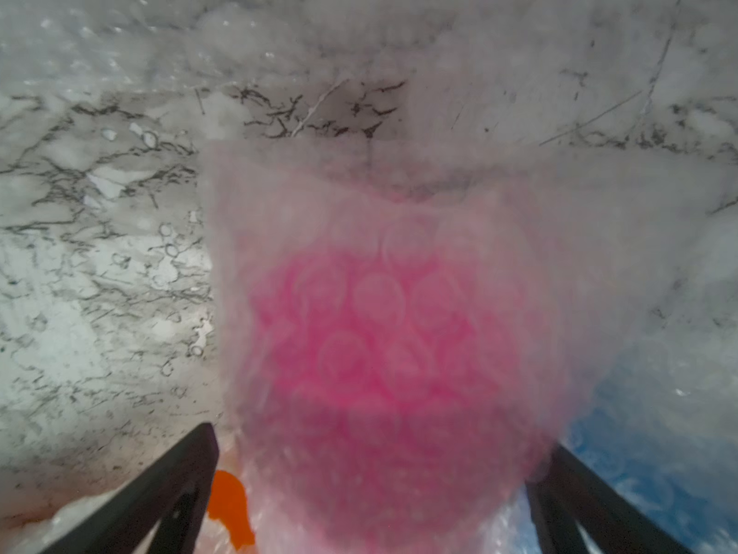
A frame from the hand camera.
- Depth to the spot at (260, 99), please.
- 11.2 cm
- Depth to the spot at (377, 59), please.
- 10.8 cm
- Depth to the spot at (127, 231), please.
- 12.8 cm
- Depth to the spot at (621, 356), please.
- 15.8 cm
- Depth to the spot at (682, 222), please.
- 13.3 cm
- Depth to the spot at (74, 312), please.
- 14.1 cm
